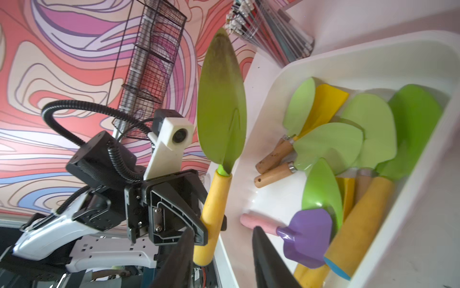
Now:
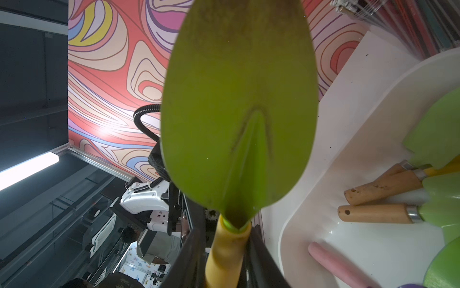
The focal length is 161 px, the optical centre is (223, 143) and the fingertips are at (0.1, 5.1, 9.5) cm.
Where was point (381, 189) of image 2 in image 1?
[274, 156]
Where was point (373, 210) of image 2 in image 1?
[273, 172]
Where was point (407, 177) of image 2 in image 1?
[286, 144]
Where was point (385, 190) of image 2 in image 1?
[276, 156]
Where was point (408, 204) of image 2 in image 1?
[288, 162]
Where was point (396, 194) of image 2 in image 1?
[282, 158]
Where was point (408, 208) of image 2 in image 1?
[289, 164]
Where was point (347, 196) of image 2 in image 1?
[257, 167]
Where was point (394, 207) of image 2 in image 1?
[282, 166]
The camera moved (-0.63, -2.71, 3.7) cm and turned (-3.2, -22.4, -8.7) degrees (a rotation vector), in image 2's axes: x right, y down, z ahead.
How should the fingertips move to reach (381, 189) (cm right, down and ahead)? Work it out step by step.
Match in image 1: (274, 156)
Lens distortion: small
Without the rotation = (274, 156) rotated by (3.2, 22.4, 8.7) degrees = (354, 164)
Disparity in x = 354 - 381 = -27 px
Pixels from centre = 354 - 223 = 131 px
Depth = (focal length * move right - pixels from centre * move ahead) / disparity = (161 * (-0.63) - 131 * 3.7) / (-27) = (-101.43 - 484.7) / (-27) = -586.13 / (-27) = 21.7 cm
Right of the camera ≈ 21.4 cm
Down from the camera ≈ 5.7 cm
From the fingertips = (right, down, depth) - fingertips = (21.4, 5.7, 21.7) - (0.1, 5.1, 9.5) = (21.3, 0.6, 12.2) cm
Is that point where the fingertips would close? no
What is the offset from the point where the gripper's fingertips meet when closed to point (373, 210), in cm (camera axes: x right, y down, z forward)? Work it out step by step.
Match in image 1: (273, 172)
Lens distortion: small
Without the rotation = (273, 172) rotated by (3.2, 22.4, 8.7) degrees = (349, 183)
Disparity in y = 183 - 210 = -27 px
Pixels from centre = 183 - 143 = 40 px
Depth = (focal length * move down - pixels from centre * move ahead) / disparity = (161 * (-2.71) - 40 * 3.7) / (-27) = (-436.31 - 148) / (-27) = -584.31 / (-27) = 21.6 cm
Right of the camera ≈ 20.3 cm
Down from the camera ≈ 8.3 cm
From the fingertips = (right, down, depth) - fingertips = (20.3, 8.3, 21.6) - (0.1, 5.1, 9.5) = (20.2, 3.2, 12.1) cm
Is that point where the fingertips would close? no
